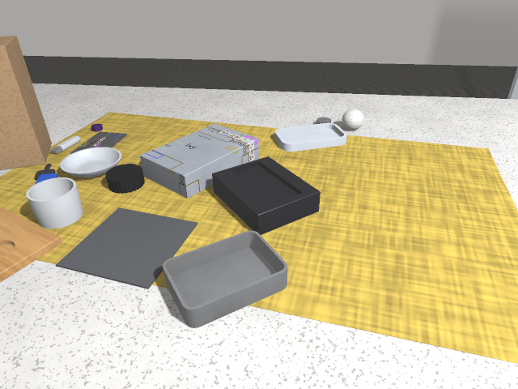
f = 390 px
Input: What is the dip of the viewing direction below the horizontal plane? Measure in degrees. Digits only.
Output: 32
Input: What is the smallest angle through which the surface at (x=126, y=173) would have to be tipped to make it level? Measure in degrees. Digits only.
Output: 0
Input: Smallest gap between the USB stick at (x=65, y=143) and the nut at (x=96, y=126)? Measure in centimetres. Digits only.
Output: 4
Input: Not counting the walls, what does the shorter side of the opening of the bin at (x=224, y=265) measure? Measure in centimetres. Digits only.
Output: 6
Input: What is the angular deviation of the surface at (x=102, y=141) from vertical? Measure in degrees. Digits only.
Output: 90
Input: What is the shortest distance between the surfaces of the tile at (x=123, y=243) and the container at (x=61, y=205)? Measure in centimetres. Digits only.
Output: 3
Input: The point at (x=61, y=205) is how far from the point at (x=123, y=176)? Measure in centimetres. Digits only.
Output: 9
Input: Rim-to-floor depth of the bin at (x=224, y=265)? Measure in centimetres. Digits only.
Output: 2
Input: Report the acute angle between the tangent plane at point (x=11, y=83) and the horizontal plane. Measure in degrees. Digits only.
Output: 90
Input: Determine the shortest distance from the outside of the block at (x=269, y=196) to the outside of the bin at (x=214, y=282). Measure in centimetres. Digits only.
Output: 2
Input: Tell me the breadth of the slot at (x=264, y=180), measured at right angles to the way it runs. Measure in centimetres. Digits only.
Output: 4
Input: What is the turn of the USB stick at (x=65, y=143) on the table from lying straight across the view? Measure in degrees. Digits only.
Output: 70
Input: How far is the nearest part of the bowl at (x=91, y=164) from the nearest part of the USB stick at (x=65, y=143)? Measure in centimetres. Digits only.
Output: 5
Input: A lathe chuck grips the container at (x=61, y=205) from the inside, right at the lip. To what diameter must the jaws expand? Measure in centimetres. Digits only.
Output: 5
